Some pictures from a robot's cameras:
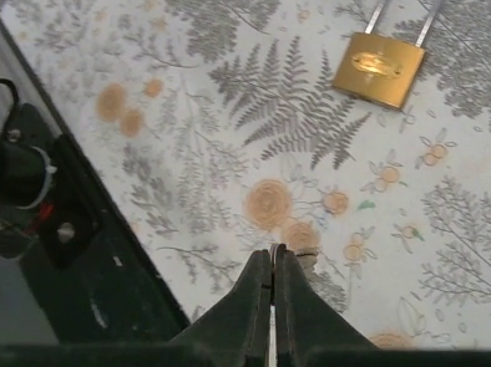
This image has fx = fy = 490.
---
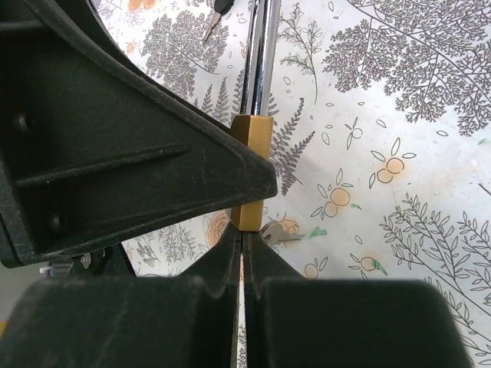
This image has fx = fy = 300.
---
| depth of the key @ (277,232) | 20.8 cm |
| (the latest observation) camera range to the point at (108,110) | 9.1 cm |
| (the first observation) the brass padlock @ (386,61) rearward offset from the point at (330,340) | 26.2 cm |
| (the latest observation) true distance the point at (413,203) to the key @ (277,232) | 8.6 cm |
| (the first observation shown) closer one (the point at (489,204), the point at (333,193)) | the point at (489,204) |
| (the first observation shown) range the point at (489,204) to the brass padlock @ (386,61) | 12.1 cm |
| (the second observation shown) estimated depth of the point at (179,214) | 10.2 cm |
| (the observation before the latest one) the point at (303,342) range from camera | 7.8 cm |
